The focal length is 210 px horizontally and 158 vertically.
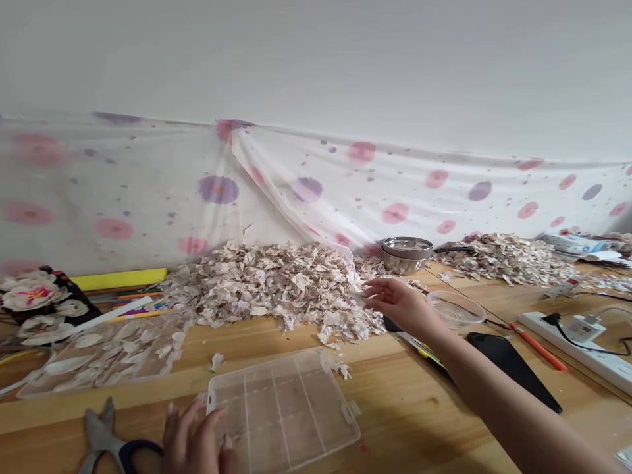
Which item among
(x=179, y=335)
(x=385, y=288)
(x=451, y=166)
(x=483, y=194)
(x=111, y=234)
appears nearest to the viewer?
(x=385, y=288)

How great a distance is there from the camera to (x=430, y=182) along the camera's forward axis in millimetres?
644

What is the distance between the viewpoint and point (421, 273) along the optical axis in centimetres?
72.5

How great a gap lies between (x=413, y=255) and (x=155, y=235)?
73.7 centimetres

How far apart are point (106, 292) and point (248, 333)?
1.236 ft

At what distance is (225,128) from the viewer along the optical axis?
449mm

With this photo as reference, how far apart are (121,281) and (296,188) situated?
539 millimetres

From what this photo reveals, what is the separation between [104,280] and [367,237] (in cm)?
72.7

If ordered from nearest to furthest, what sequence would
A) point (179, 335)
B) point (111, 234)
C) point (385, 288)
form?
point (385, 288)
point (179, 335)
point (111, 234)

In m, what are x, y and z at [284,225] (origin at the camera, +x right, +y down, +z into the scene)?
(-0.094, -0.045, 0.622)

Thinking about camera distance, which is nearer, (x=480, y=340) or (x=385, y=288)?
(x=385, y=288)

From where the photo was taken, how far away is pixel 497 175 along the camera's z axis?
27.48 inches

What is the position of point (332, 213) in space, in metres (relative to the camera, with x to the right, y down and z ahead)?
(0.050, -0.096, 0.629)

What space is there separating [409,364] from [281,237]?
49.7cm

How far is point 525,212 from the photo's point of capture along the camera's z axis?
2.814 ft

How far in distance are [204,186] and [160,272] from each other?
0.345m

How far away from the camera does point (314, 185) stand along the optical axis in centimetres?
57.0

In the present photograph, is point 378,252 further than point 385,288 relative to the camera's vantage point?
Yes

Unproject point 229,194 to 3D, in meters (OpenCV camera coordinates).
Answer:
(-0.220, -0.144, 0.534)

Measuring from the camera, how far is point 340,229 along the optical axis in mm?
662

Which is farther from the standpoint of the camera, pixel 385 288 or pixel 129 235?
pixel 129 235

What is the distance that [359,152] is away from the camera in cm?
54.4

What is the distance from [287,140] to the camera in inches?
19.60
